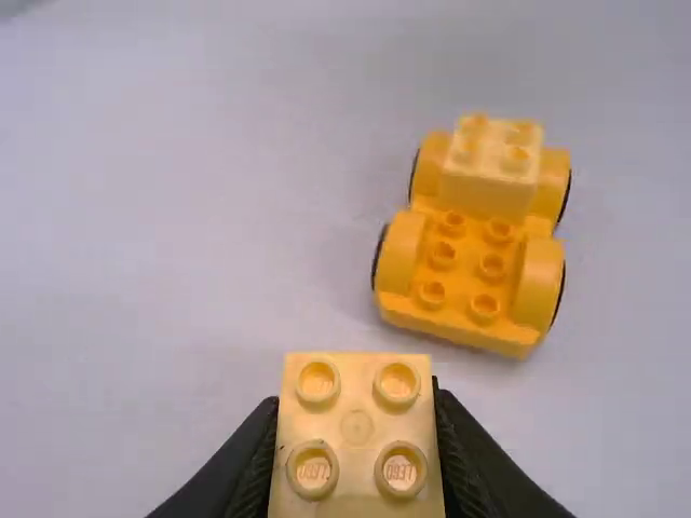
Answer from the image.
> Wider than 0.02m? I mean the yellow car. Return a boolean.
True
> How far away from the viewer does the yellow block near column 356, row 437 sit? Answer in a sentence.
In camera coordinates, the yellow block near column 356, row 437 has a depth of 0.081m.
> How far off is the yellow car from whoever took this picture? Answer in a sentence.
Relative to the camera, the yellow car sits at a depth of 0.144m.
